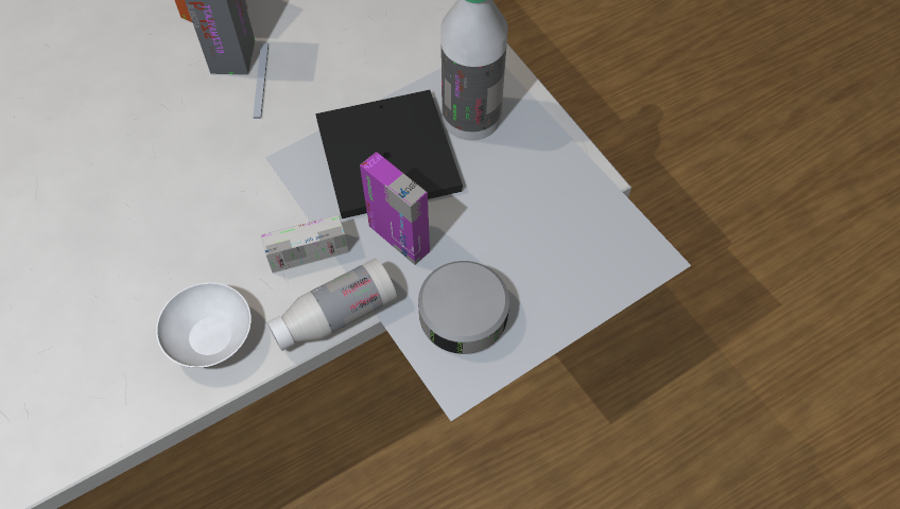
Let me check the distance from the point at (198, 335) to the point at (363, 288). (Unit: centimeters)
16.5

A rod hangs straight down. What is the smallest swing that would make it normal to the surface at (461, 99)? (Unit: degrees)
90

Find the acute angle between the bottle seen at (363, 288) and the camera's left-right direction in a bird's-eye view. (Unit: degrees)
31

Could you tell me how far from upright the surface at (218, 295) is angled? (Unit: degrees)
39

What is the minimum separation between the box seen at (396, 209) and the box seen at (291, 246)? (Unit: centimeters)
2.7

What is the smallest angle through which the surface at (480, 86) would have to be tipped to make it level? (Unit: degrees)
90

